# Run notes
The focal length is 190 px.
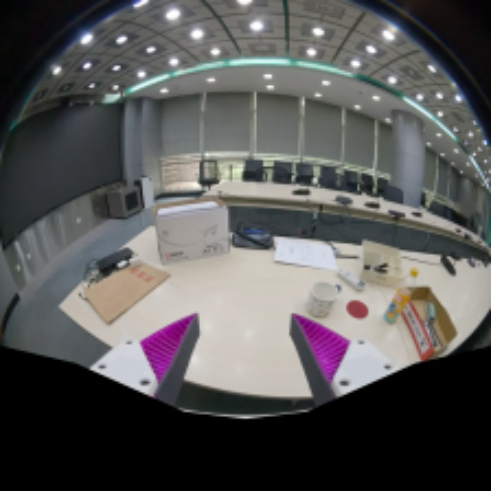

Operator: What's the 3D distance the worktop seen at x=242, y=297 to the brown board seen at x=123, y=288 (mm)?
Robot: 468
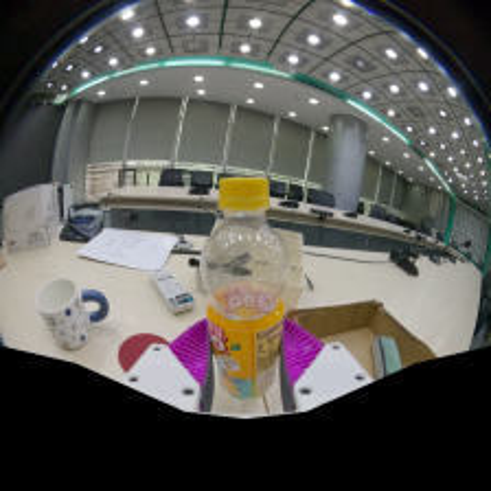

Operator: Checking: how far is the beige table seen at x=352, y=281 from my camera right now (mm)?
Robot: 520
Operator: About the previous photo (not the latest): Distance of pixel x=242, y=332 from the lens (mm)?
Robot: 511
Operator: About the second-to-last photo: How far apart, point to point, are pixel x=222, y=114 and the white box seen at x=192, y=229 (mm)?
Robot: 5048
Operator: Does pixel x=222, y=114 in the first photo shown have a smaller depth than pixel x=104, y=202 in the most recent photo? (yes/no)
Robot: no
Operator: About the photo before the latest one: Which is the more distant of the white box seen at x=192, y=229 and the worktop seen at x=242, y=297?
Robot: white box
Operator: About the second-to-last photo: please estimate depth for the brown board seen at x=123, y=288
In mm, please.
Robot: 630
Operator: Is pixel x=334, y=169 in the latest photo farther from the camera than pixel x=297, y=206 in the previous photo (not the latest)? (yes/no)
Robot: yes
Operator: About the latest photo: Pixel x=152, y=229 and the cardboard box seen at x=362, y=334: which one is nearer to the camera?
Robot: cardboard box seen at x=362, y=334
